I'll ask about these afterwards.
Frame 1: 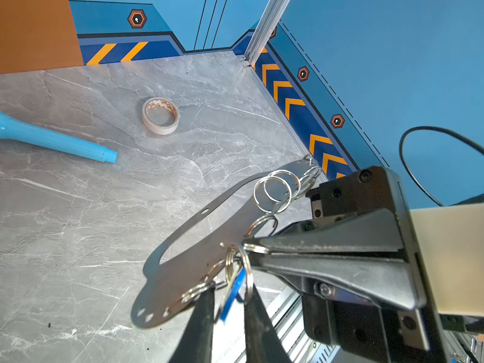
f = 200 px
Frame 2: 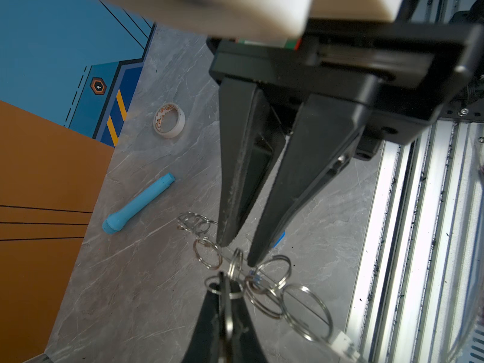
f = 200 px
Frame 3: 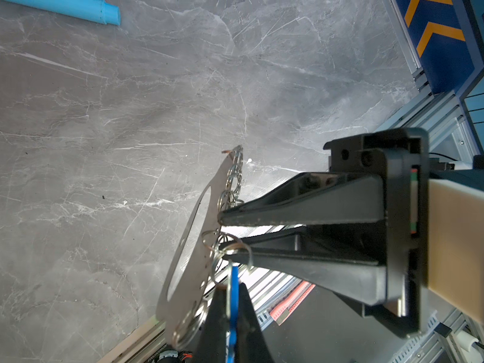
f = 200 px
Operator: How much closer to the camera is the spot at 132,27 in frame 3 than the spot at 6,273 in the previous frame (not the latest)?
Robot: 3.5 in
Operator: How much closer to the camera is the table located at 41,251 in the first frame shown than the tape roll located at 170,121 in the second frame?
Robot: 9.6 in
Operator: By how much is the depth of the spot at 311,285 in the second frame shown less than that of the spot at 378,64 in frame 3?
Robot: 3.7 in
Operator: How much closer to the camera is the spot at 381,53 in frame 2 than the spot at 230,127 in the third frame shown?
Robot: 13.1 in
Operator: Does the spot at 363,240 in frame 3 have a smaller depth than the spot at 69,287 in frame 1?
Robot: yep
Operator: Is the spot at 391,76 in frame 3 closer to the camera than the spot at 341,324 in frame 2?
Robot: nope
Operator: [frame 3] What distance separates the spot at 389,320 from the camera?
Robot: 4.6 in
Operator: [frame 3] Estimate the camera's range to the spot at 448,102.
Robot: 22.4 in
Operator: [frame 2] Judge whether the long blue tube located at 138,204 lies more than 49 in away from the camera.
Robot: nope
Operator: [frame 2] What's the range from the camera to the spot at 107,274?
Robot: 21.2 in
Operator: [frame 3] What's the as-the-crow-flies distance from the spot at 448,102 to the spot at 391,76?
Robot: 7.9 in
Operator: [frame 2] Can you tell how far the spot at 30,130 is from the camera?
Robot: 16.6 in
